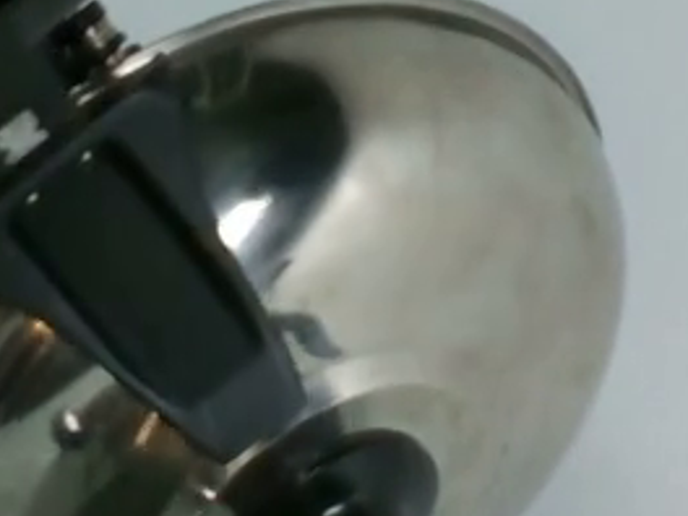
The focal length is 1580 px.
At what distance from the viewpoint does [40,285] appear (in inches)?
10.56

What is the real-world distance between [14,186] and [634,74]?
0.989 ft

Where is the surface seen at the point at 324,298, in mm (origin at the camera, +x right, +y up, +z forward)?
(-4, -8, 332)

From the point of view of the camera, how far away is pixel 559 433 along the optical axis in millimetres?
400

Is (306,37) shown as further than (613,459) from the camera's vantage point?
No

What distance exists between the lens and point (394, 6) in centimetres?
32.1

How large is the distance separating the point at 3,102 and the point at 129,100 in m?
0.022

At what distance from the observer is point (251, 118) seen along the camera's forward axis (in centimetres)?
31.0

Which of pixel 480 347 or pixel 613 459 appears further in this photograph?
pixel 613 459

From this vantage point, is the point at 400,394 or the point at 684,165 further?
the point at 684,165

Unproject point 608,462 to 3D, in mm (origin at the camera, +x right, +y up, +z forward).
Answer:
(90, -70, 555)

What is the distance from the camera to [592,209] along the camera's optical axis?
1.216 feet

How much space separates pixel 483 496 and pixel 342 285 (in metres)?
0.084

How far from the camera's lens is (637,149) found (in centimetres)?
52.2

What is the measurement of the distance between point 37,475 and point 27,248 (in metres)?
0.075

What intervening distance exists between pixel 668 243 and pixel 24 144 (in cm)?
30.5

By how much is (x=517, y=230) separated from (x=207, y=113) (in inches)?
3.36

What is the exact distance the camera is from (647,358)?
53.7cm

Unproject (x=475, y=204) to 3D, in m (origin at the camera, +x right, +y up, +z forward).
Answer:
(0.028, 0.012, 0.344)

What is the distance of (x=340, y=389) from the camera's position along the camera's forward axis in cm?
33.8

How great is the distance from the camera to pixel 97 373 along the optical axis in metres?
0.312
